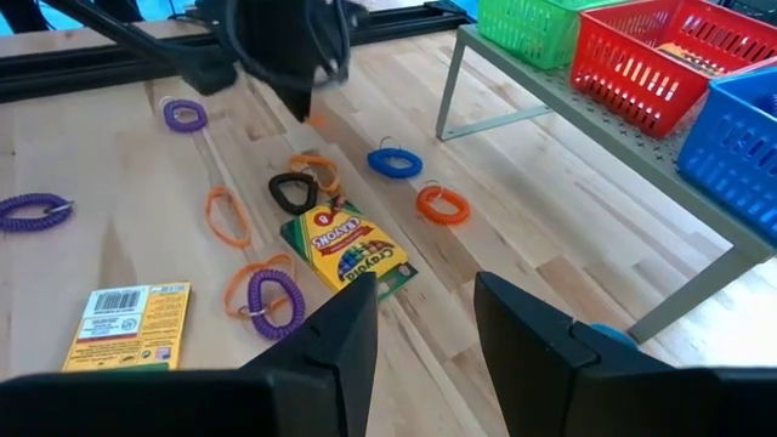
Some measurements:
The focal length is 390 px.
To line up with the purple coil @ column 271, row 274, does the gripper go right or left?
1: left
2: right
1: left
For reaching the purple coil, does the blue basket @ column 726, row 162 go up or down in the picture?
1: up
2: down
2: down
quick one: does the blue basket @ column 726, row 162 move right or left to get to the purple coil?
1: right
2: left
2: left
